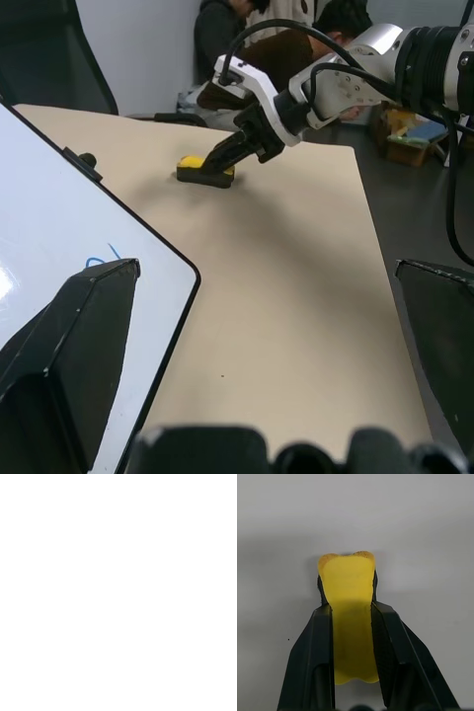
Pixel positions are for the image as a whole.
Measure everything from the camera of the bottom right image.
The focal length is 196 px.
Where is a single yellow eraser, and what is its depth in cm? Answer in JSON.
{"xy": [349, 617], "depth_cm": 9.3}
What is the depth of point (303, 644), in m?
0.069
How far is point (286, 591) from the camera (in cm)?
11.2
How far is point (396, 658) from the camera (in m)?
0.062
